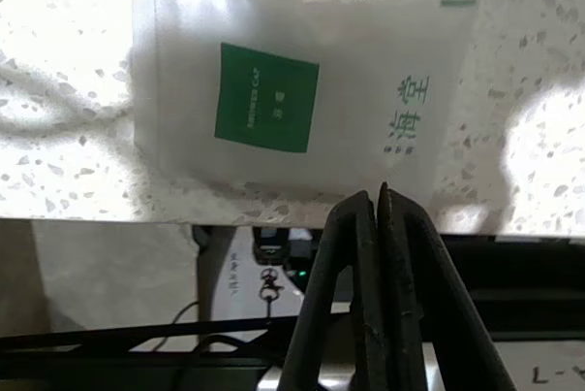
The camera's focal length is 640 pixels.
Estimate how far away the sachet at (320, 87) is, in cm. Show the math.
Physical span ≈ 9.6 cm
Endpoints: (132, 59), (451, 107)
Span in the image = √((451 - 132)² + (107 - 59)²) = 323 px
Distance = focal length · physical span / span in the image = 640 · 9.6 / 323 = 19.0 cm
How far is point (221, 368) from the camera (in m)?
0.355
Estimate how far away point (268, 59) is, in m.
0.174
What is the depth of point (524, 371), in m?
0.360
